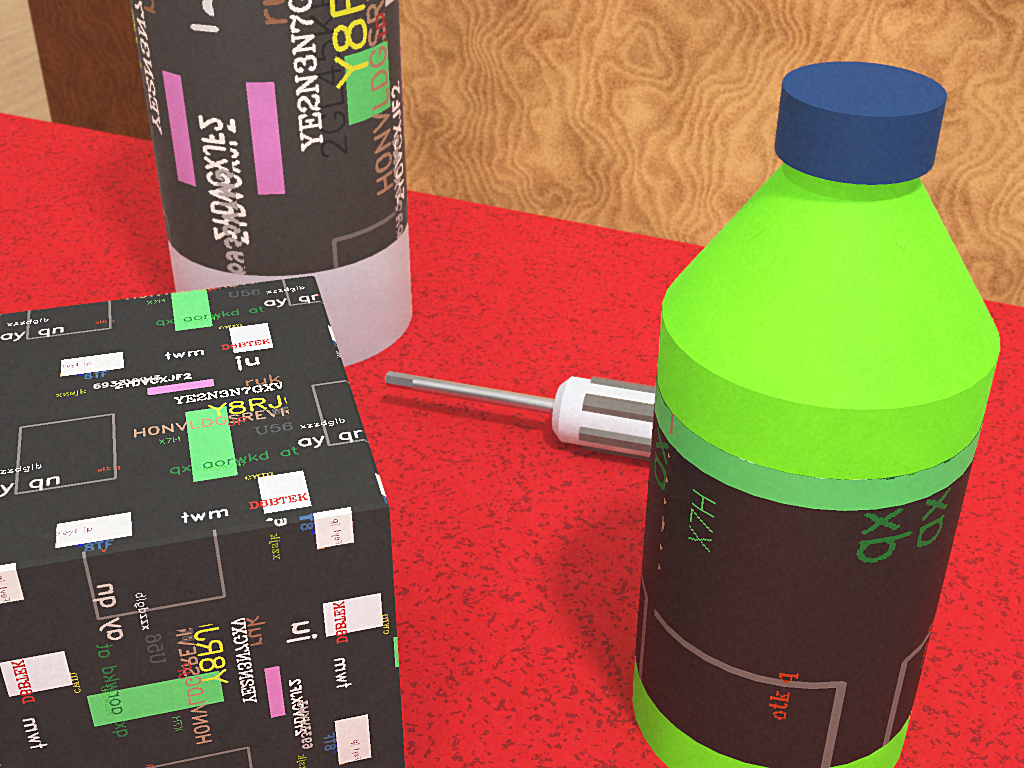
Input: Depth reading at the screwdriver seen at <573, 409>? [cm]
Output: approximately 40.8 cm
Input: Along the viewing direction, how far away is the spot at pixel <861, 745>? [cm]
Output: approximately 29.0 cm
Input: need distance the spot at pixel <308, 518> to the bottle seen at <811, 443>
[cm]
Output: approximately 9.6 cm
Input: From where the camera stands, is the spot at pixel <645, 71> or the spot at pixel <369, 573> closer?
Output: the spot at pixel <369, 573>
